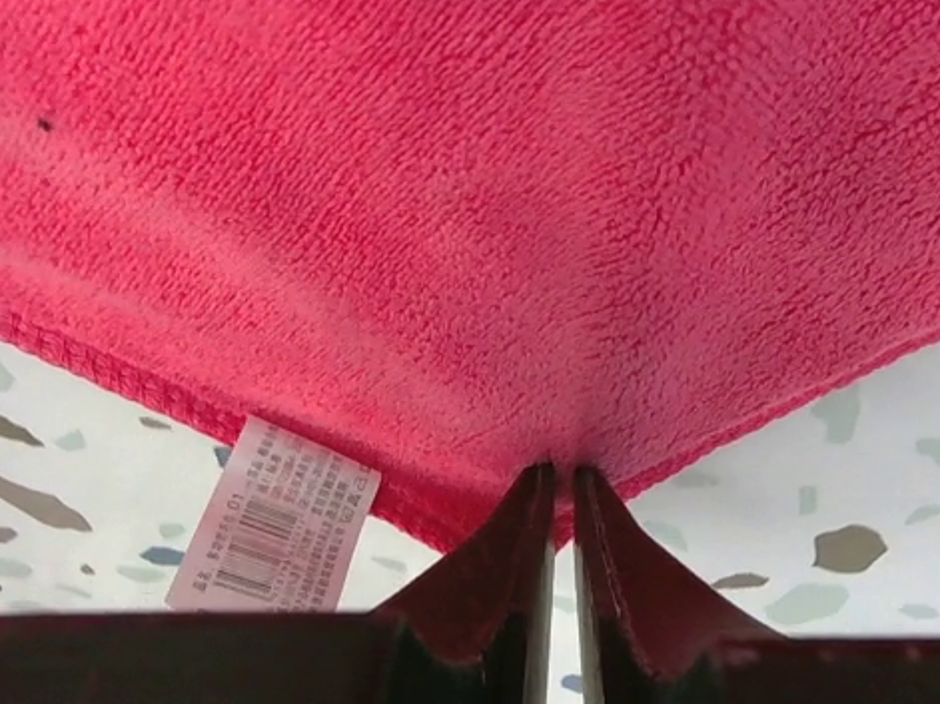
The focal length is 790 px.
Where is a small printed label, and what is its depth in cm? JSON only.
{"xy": [274, 543], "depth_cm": 13.2}
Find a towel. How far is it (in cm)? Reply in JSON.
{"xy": [456, 184], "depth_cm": 10.1}
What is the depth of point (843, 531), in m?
0.163
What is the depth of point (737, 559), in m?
0.174
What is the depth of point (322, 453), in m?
0.140
